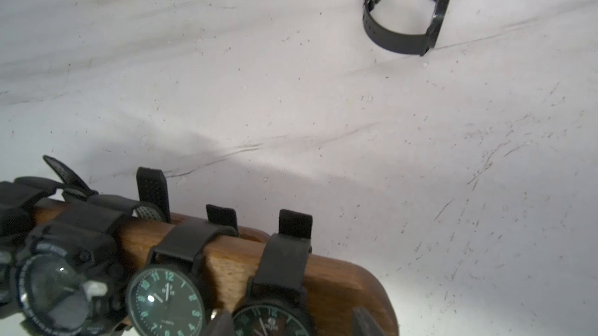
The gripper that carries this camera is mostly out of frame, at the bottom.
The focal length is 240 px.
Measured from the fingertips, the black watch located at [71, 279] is 10 centimetres away.
